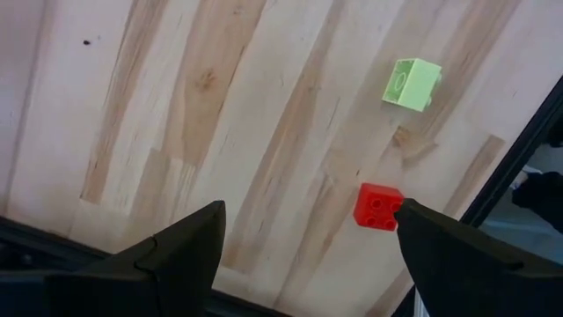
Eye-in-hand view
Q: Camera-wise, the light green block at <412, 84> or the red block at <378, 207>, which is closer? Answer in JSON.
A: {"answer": "light green block"}
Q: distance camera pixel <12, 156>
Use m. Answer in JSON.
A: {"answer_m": 0.232}
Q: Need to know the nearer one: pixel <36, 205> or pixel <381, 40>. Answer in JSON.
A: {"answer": "pixel <381, 40>"}
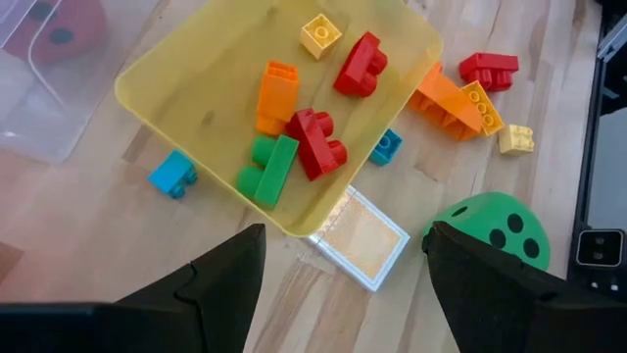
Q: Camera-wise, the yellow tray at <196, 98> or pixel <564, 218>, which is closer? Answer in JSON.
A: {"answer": "yellow tray at <196, 98>"}
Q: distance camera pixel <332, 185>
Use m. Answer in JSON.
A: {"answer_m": 0.308}
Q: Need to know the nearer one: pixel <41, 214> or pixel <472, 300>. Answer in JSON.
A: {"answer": "pixel <472, 300>"}
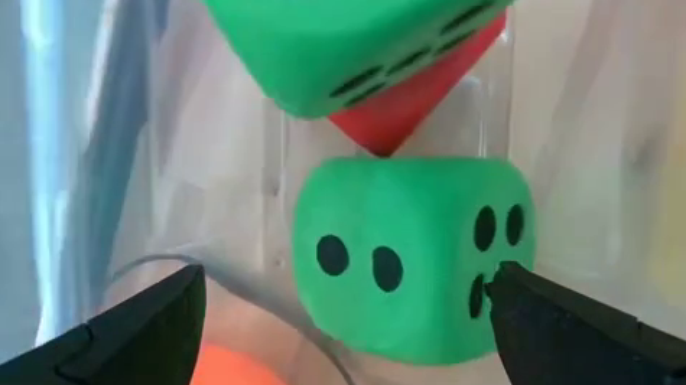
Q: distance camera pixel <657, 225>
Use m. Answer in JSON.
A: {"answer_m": 0.248}
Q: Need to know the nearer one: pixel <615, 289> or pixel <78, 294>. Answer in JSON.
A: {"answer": "pixel <615, 289>"}
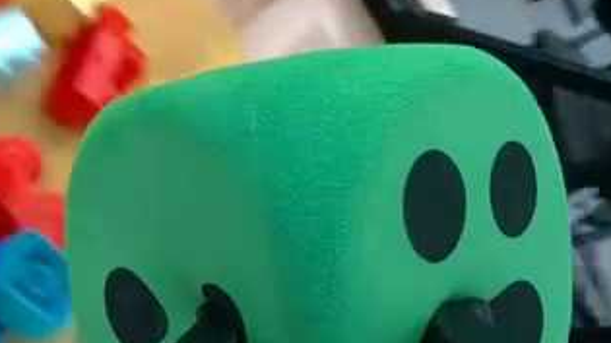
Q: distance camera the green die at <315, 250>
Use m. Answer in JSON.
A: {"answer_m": 0.084}
